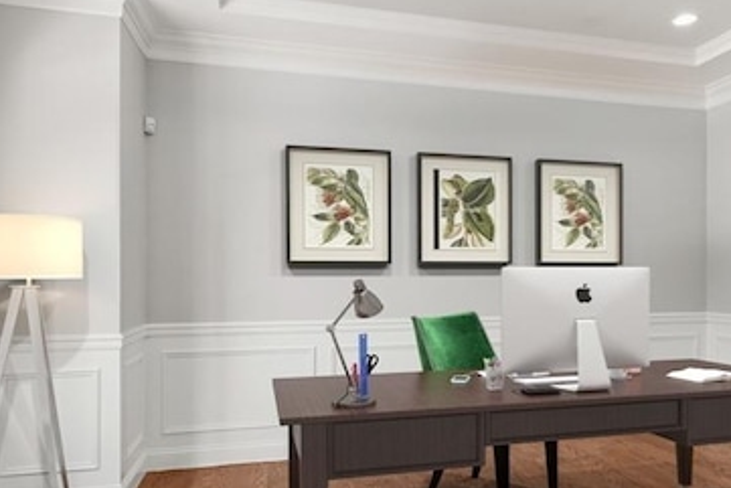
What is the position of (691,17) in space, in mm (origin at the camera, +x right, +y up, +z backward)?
(1948, 1354, -3727)

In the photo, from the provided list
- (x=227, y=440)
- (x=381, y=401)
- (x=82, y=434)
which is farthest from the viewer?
(x=227, y=440)

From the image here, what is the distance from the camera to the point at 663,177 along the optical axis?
4698mm

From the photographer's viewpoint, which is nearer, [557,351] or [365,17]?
[557,351]

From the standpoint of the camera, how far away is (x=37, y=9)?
3.38 meters

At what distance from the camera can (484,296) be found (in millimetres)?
4390

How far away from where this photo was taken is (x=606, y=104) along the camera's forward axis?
4642mm

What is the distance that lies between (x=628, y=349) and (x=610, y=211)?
2341mm

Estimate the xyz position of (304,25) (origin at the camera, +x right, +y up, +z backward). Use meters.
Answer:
(-0.33, 1.24, -3.85)

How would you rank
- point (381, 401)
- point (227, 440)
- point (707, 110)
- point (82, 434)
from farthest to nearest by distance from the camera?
point (707, 110) > point (227, 440) > point (82, 434) > point (381, 401)

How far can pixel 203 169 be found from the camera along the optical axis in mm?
4114

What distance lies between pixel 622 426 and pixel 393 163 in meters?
2.50

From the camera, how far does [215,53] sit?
13.6ft

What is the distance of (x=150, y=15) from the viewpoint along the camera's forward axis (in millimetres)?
3783

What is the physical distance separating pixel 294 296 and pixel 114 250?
1.16 m

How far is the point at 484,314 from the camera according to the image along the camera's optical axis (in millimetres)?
4380

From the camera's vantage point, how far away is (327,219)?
416cm

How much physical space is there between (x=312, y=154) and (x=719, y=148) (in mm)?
3014

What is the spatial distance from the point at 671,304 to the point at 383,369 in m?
2.26

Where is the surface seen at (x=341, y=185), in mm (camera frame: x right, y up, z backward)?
(-137, 367, -4191)

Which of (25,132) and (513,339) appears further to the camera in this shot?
(25,132)

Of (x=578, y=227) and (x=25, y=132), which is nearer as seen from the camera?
(x=25, y=132)

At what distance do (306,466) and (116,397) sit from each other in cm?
162
